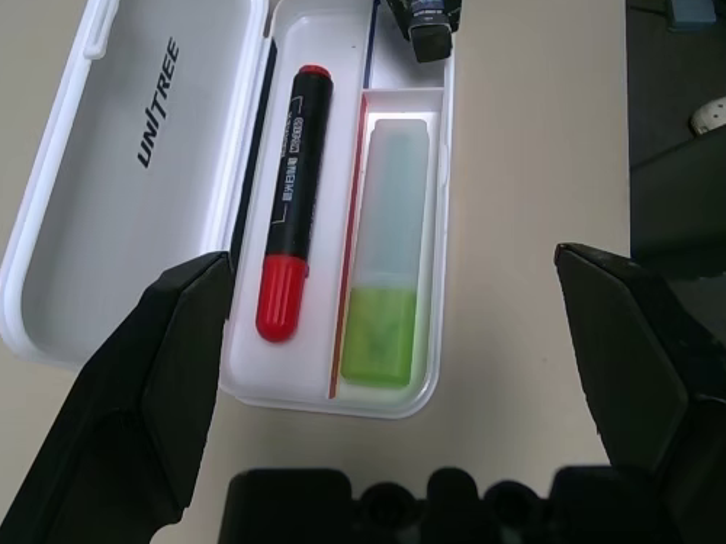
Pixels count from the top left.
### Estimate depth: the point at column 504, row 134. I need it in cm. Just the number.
24.7

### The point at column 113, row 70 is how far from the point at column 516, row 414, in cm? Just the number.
18.1

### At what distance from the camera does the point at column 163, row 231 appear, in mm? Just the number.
207

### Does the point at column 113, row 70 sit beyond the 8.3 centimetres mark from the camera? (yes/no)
Yes.

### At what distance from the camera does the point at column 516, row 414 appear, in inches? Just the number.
8.2

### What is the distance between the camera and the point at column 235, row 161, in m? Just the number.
0.243

